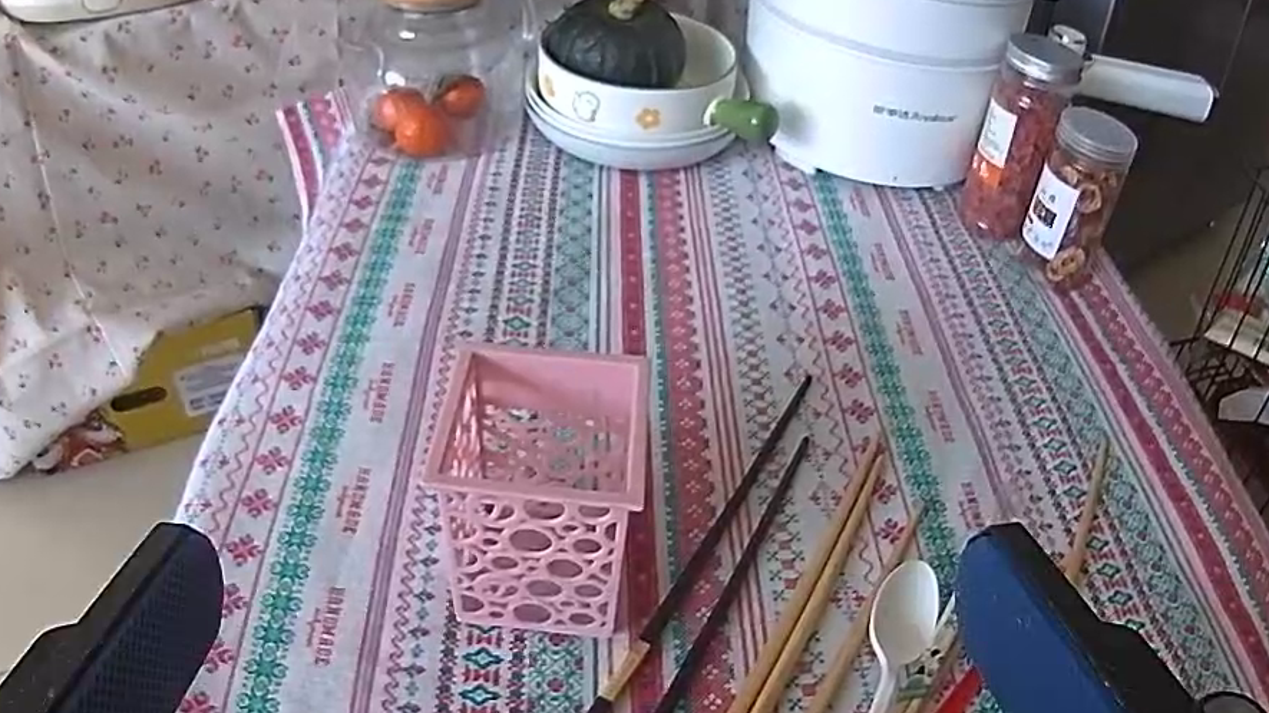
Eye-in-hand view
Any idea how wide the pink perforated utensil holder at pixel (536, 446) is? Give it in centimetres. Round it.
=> 8 centimetres.
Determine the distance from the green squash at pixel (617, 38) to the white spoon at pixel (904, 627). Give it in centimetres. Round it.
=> 44 centimetres.
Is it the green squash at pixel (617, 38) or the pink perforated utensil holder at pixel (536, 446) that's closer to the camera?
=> The pink perforated utensil holder.
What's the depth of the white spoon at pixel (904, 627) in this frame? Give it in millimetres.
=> 361 millimetres.
